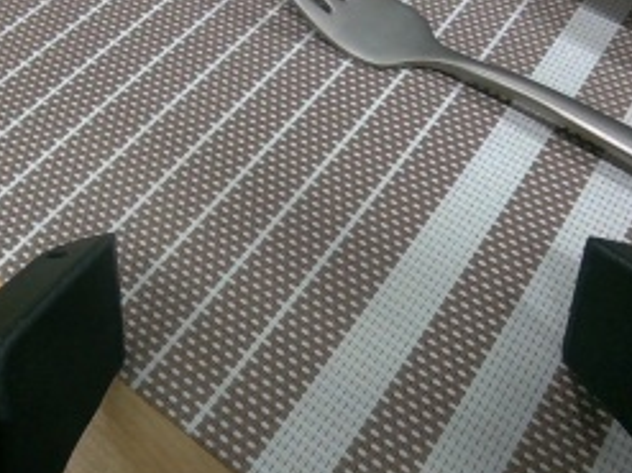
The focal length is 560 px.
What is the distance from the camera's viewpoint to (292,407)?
96mm

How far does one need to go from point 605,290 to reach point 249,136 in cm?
7.6

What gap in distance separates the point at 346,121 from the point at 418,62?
0.079ft

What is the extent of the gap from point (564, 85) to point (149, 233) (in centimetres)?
10.1

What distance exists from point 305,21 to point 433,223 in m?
0.064

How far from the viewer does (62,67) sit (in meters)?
0.132

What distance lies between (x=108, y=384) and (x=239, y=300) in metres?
0.028

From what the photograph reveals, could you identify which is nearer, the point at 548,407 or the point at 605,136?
the point at 548,407

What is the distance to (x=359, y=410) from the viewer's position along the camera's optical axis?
0.096 m

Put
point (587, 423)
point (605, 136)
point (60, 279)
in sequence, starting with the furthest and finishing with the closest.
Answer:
1. point (605, 136)
2. point (587, 423)
3. point (60, 279)

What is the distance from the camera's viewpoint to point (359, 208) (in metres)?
0.116

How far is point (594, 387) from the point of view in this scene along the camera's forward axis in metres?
0.092

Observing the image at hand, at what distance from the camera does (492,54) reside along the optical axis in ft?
0.454

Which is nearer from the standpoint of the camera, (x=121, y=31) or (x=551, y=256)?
(x=551, y=256)

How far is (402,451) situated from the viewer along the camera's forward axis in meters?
0.093

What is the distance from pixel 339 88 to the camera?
13.1cm

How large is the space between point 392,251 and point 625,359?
0.045 metres

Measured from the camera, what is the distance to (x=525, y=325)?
10.4cm

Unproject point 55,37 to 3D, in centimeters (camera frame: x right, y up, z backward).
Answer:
(-6.6, 5.1, -13.8)

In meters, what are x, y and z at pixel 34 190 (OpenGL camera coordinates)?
(-0.060, 0.010, -0.115)

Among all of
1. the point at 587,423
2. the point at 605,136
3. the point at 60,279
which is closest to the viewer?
the point at 60,279

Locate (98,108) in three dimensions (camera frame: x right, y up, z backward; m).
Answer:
(-0.050, 0.030, -0.126)
